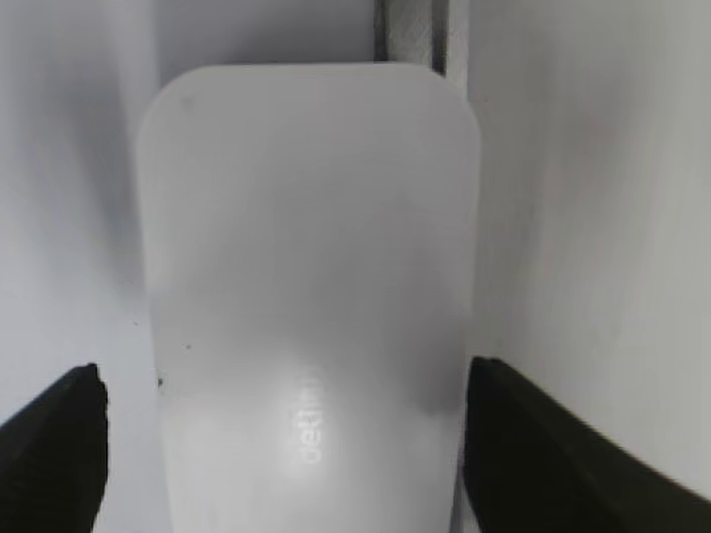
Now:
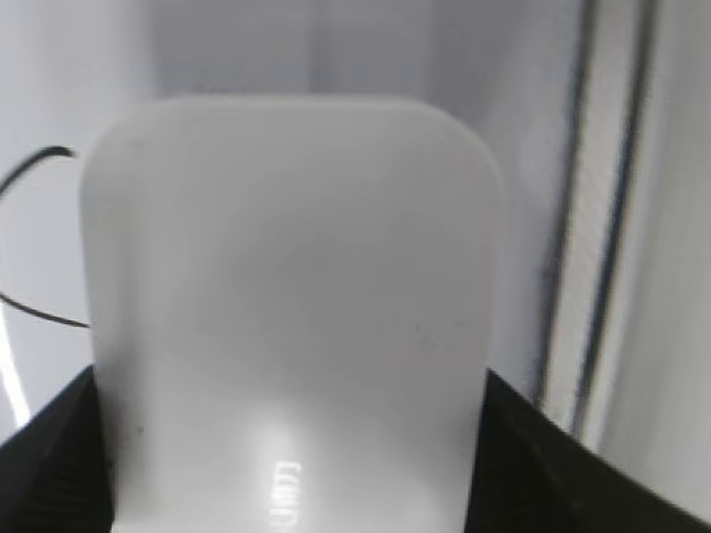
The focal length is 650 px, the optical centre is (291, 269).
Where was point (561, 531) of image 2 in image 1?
on the gripper
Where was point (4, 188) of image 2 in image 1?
out of view
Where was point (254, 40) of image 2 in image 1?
out of view
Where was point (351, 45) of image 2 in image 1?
out of view
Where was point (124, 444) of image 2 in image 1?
on the gripper
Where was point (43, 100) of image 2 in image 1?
out of view
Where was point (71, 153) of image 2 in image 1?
out of view
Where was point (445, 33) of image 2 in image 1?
out of view
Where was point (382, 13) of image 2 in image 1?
out of view
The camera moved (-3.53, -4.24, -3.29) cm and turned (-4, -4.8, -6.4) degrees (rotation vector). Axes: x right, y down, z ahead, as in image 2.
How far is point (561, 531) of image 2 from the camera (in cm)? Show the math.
Match in image 1: it moves with the camera, so can't triangulate
Estimated depth ≈ 7.3 cm
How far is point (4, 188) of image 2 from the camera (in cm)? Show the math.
Match in image 1: out of view, so can't triangulate
Estimated depth ≈ 18.6 cm
